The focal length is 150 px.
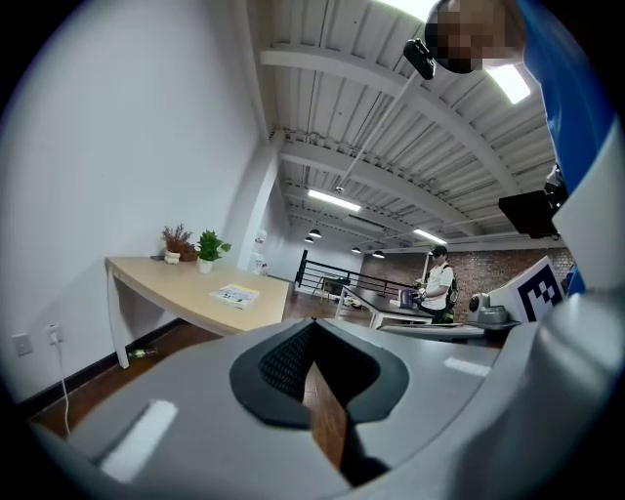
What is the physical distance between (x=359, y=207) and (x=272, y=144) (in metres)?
2.12

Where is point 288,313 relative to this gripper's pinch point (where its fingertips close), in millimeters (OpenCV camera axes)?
(-405, 1140, 2346)

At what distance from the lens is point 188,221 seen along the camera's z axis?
42.76 inches

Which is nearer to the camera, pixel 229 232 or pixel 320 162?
pixel 229 232

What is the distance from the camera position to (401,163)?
2.11 metres

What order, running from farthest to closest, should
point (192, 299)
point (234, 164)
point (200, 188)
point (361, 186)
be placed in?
point (361, 186), point (234, 164), point (200, 188), point (192, 299)

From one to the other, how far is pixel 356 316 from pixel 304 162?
3443mm

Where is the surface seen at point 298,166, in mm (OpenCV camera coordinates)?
(-294, -1867, 3168)

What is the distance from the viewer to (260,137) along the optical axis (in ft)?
6.09

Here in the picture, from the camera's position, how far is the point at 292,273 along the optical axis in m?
4.87

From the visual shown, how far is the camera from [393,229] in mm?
4467

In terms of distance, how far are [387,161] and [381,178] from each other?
12.36 inches

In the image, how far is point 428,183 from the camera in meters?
2.27

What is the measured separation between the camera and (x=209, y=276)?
33.28 inches

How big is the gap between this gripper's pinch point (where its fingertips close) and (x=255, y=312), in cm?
60.2

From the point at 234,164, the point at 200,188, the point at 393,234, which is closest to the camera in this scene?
the point at 200,188

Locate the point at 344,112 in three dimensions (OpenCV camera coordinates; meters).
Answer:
(0.448, -1.810, 1.554)

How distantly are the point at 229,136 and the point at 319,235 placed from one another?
403.7cm

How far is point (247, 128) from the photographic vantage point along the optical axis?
4.724 feet

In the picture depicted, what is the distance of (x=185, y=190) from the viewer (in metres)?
0.93

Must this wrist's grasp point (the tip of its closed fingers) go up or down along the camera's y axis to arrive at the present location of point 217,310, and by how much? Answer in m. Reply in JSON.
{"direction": "down", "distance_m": 0.199}

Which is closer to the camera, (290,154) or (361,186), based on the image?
(290,154)

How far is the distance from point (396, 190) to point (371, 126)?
4.100 feet

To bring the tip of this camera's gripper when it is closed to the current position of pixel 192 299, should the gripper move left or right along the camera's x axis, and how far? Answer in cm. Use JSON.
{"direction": "left", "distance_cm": 50.1}

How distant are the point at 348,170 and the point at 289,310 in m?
2.70

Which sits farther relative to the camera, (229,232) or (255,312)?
(229,232)

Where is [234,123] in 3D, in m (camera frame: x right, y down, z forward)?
(-0.803, -1.303, 1.179)
